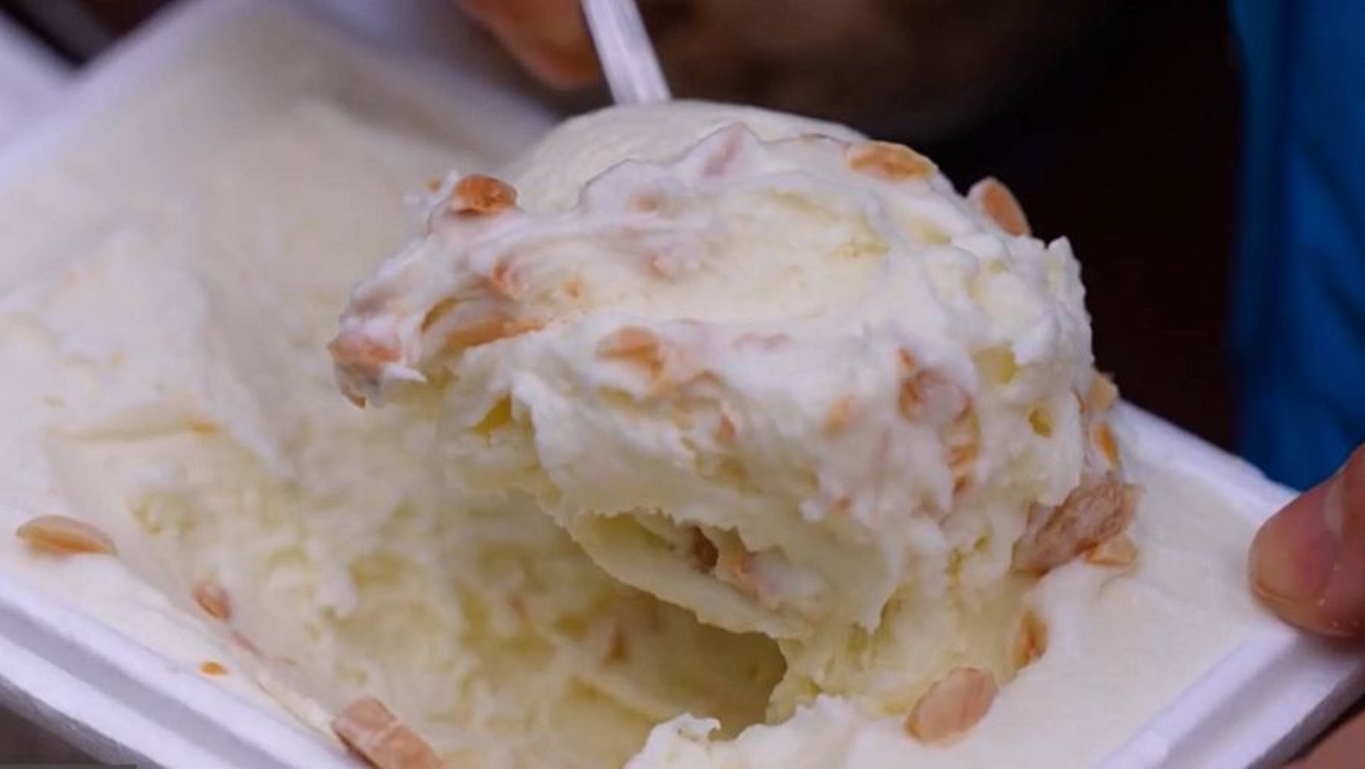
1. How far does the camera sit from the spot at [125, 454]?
11.8 in
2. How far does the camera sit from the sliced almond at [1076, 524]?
10.8 in
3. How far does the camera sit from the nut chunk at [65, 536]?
11.1 in
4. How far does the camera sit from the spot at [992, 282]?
10.5 in
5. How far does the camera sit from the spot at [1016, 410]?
10.4 in
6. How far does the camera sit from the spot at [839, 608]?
10.4 in
